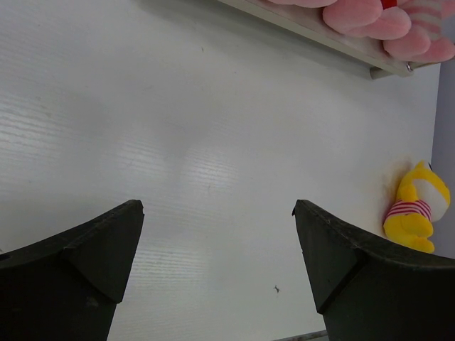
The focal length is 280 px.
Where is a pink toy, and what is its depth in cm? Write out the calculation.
Location: (356, 18)
Edge pixels: (324, 19), (410, 19)
Size in the image = 410 − 324 = 86 px
Actual size ≈ 9.3 cm
Depth = focal length × actual size ÷ size in the image = 280 × 9.3 ÷ 86 = 30.3 cm
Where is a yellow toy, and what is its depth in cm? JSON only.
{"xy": [422, 202], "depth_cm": 54.3}
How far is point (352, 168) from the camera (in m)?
0.496
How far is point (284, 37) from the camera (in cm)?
38.6
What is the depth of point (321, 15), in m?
0.331
